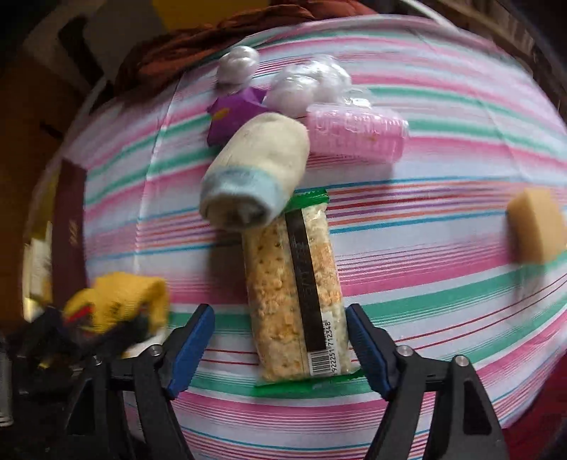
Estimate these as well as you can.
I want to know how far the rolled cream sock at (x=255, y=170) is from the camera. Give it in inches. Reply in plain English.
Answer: In this image, the depth of the rolled cream sock at (x=255, y=170) is roughly 3.6 in.
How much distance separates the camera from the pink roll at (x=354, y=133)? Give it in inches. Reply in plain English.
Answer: Seen from the camera, the pink roll at (x=354, y=133) lies at a depth of 4.3 in.
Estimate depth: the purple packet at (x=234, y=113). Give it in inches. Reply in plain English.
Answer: The distance between the lens and the purple packet at (x=234, y=113) is 5.2 in.
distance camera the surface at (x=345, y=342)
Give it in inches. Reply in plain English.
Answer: The surface at (x=345, y=342) lies at roughly 4.0 in from the camera.
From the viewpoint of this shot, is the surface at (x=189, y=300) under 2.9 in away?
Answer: No.
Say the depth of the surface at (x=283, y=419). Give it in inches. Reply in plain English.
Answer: In this image, the depth of the surface at (x=283, y=419) is roughly 4.4 in.
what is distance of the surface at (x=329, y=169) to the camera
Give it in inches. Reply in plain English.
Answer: The distance from the camera to the surface at (x=329, y=169) is 5.5 in.
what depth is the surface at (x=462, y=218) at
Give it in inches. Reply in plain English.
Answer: By my estimate, the surface at (x=462, y=218) is 4.4 in from the camera.
